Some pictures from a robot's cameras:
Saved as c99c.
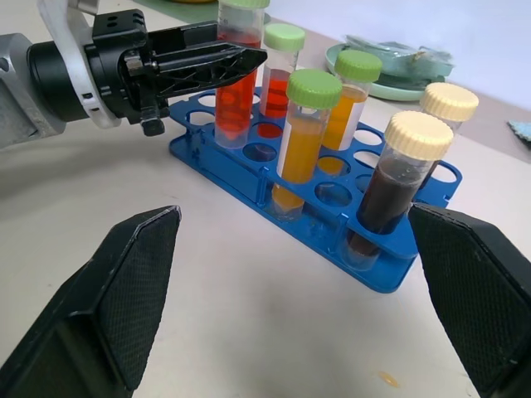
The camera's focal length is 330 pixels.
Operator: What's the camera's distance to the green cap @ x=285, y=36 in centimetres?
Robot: The green cap @ x=285, y=36 sits about 27.4 cm away.
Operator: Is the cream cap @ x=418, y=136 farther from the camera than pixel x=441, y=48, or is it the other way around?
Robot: Farther: pixel x=441, y=48
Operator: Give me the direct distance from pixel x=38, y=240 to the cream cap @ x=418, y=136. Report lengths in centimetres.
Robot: Around 26.0 cm.
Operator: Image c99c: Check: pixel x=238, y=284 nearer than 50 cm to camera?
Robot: Yes
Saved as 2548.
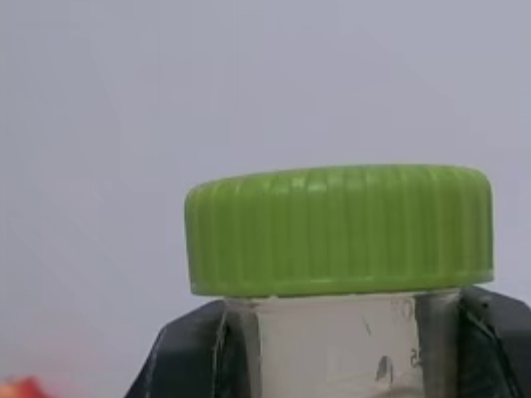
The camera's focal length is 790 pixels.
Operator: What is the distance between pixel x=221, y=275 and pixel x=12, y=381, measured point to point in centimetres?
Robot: About 73.6 cm.
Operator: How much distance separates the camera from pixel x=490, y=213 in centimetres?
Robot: That's 8.6 cm.
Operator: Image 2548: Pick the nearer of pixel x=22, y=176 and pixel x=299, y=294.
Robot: Pixel x=299, y=294, I think.
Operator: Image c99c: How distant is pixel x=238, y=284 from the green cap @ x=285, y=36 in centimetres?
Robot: roughly 20.4 cm
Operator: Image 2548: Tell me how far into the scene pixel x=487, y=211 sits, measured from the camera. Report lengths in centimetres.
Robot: About 8.5 cm from the camera.
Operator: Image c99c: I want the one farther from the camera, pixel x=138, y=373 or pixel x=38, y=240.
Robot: Pixel x=38, y=240 lies farther out.
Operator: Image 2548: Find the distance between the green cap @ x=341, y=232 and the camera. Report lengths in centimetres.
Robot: Close to 7.5 cm.
